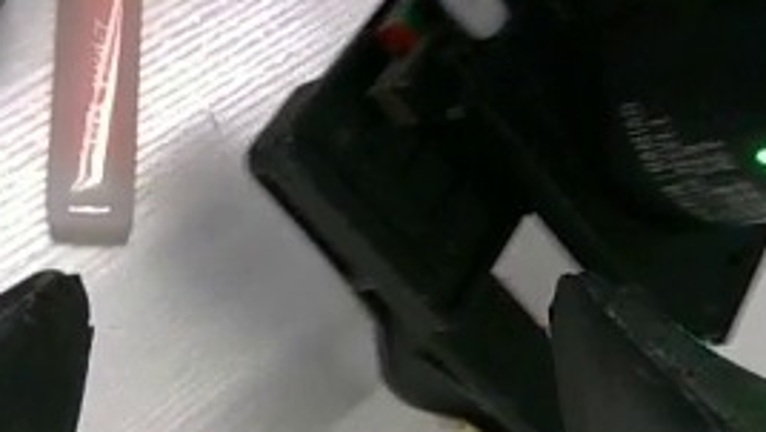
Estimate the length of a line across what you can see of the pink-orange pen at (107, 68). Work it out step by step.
Actual size ~ 2.3 cm
Endpoints: (55, 67), (138, 70)
Size in pixels = sqrt((138 - 55)**2 + (70 - 67)**2) = 83 px
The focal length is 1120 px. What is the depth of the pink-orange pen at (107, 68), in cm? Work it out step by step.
Depth = focal length * actual size / size in pixels = 1120 * 2.3 / 83 = 31.0 cm
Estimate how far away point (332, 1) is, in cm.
35.1
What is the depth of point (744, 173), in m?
0.185
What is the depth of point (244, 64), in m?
0.336
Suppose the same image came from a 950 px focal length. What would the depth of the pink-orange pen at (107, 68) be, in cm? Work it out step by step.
Depth = focal length * actual size / size in pixels = 950 * 2.3 / 83 = 26.3 cm
